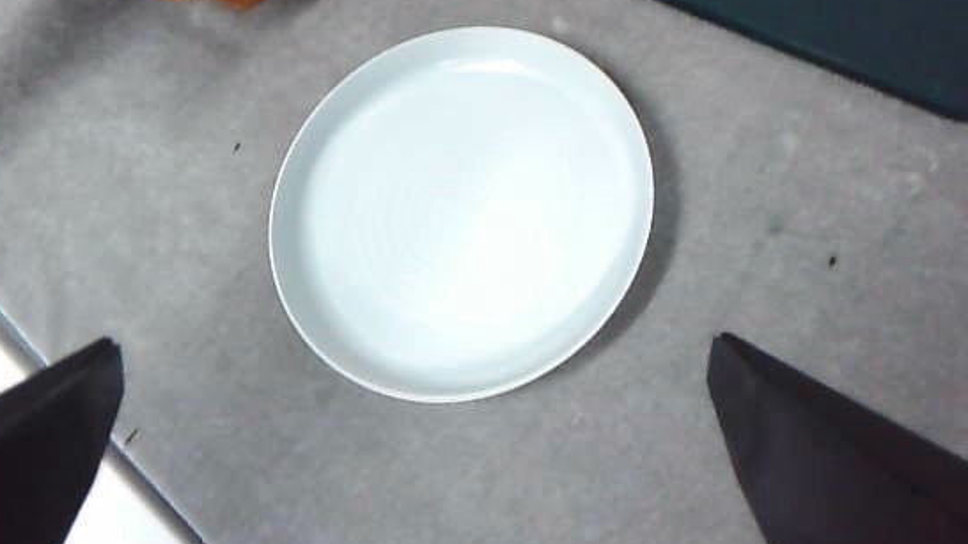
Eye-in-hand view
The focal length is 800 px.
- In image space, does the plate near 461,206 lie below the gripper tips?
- no
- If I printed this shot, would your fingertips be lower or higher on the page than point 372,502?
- higher
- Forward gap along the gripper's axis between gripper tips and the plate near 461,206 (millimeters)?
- 247 mm
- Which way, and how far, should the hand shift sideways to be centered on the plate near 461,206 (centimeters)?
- right: 2.2 cm
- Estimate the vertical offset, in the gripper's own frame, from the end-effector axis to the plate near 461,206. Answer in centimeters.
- down: 8.3 cm
